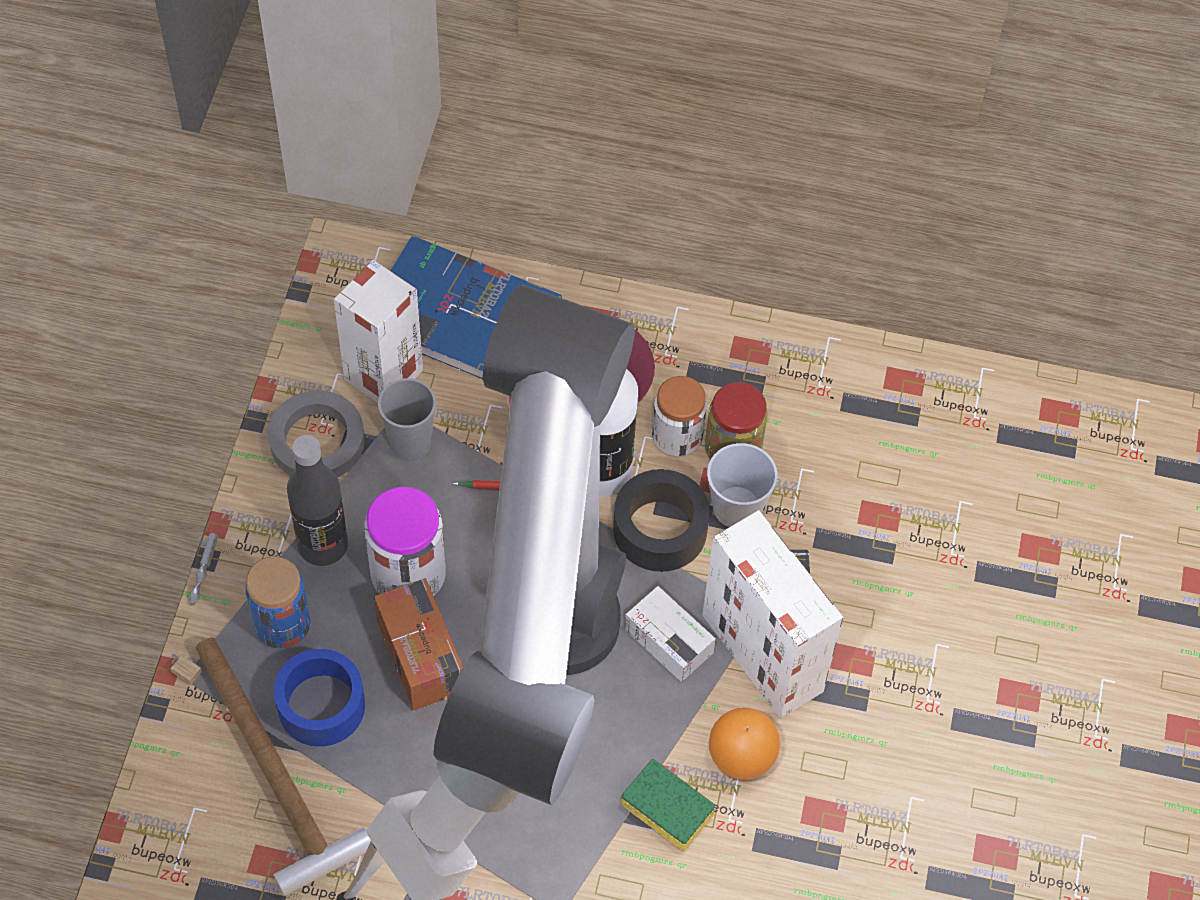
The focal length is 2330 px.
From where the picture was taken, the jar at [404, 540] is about 2.61 meters away.
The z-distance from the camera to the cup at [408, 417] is 2.82 meters.
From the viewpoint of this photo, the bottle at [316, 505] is 2.62 meters away.
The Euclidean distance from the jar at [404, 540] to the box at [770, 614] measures 0.42 meters.
